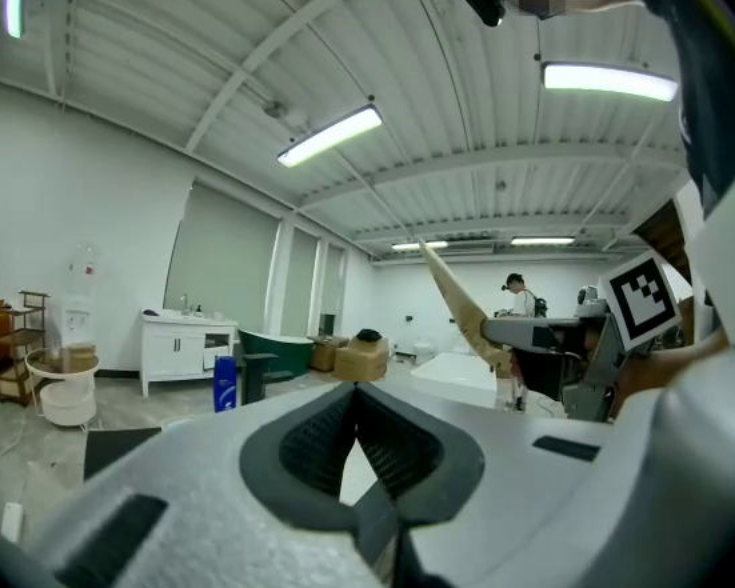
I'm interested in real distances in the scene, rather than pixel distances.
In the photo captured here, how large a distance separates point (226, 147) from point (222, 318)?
7.598ft

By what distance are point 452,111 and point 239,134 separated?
2.347m

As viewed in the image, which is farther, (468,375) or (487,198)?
(487,198)

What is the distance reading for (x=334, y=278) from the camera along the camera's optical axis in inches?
188.53

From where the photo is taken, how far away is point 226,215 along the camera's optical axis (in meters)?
2.439

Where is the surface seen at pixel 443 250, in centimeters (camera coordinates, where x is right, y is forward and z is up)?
(188.1, 476.8, 107.2)

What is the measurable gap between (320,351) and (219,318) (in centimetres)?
171.4

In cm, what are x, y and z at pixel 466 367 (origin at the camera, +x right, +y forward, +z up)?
(114.7, 217.3, -85.5)

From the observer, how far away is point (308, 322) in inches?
160.04

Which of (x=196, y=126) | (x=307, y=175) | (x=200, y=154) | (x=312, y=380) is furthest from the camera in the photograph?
(x=312, y=380)

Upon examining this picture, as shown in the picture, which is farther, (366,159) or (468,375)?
(366,159)

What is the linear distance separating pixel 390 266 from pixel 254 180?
4.170 meters

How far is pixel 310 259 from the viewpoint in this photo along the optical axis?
4.034 metres

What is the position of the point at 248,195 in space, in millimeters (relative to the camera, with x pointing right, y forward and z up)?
(-1855, 2659, 1551)

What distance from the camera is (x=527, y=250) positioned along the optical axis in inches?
156.24

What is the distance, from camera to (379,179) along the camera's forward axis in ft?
8.161

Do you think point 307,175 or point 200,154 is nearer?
point 200,154

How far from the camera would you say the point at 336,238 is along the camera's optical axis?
180.13 inches

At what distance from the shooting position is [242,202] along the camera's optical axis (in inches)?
103.33

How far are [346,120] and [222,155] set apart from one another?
1959 mm

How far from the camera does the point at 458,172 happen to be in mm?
2281

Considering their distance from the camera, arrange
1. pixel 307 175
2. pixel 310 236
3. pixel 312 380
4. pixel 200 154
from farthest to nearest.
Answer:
pixel 310 236
pixel 312 380
pixel 307 175
pixel 200 154

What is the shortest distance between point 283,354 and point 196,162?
299.1 cm
